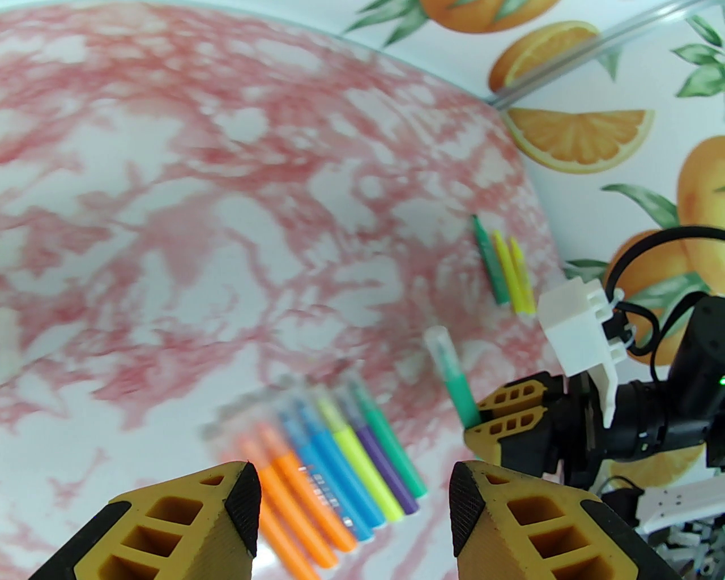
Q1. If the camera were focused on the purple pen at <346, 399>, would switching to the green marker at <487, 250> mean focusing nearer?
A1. no

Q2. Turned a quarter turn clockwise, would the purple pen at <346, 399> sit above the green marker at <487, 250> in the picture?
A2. yes

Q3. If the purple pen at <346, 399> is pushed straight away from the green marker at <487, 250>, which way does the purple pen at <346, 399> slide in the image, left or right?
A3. left

